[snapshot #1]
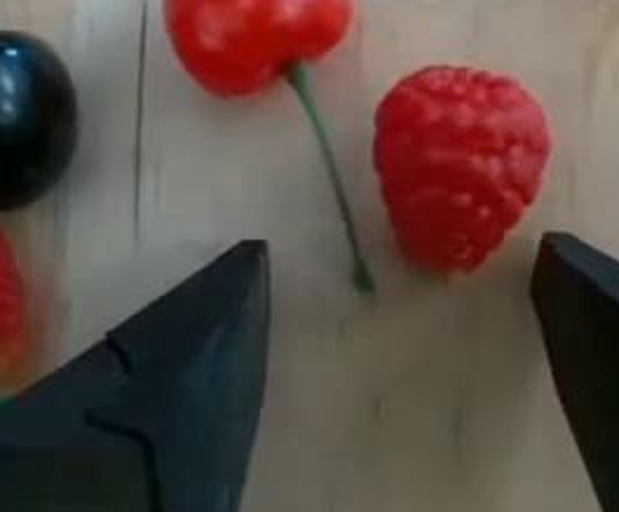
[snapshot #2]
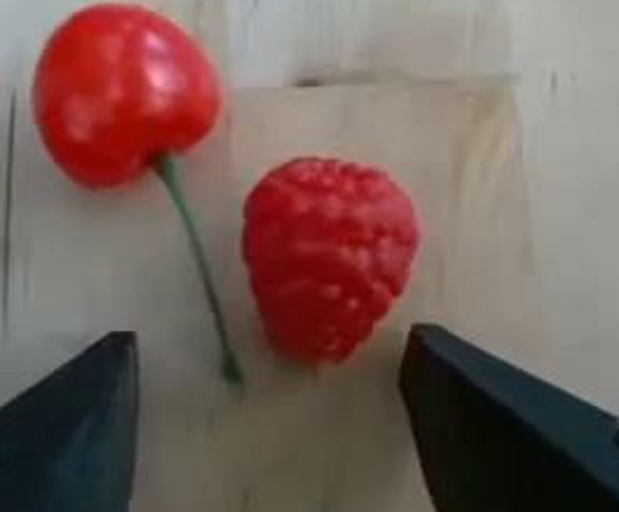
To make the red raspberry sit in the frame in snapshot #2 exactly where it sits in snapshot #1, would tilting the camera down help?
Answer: Yes
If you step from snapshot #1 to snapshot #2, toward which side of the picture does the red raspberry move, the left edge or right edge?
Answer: Left edge
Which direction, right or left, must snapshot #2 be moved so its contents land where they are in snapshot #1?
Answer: Right
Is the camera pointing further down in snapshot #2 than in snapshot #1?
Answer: No
